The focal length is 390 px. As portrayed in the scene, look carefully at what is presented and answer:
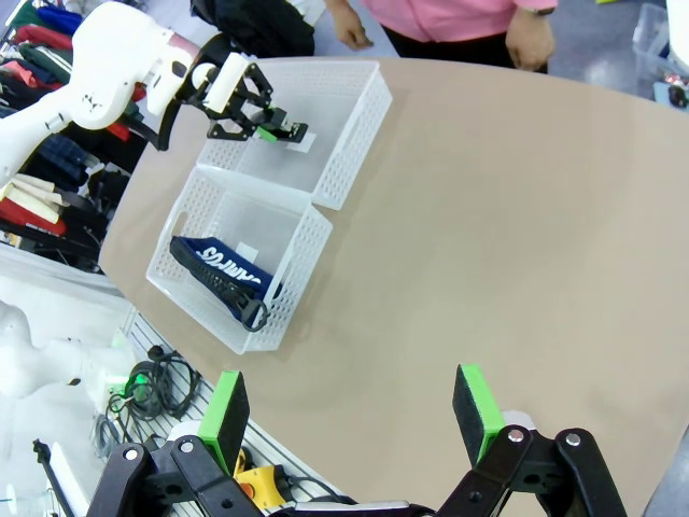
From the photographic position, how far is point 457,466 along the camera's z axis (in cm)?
37.2

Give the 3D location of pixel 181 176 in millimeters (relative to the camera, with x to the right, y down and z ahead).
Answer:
(-354, -196, 785)

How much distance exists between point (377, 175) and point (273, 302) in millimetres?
220

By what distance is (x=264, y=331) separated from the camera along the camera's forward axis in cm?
48.8

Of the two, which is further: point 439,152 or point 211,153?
point 211,153

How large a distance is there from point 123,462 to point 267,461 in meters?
0.65

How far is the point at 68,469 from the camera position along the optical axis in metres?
0.85

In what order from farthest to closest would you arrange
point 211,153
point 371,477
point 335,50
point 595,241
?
point 335,50 → point 211,153 → point 371,477 → point 595,241

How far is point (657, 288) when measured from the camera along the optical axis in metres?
0.31

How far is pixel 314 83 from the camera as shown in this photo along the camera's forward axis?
1.986 feet

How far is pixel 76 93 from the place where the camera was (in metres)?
0.40

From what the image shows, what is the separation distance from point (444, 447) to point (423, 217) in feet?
0.90

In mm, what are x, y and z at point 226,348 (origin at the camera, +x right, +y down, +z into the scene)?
(-184, 128, 584)

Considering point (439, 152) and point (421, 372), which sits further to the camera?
point (439, 152)

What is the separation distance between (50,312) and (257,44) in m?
1.74

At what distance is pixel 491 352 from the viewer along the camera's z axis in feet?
1.28

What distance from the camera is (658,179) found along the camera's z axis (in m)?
0.33

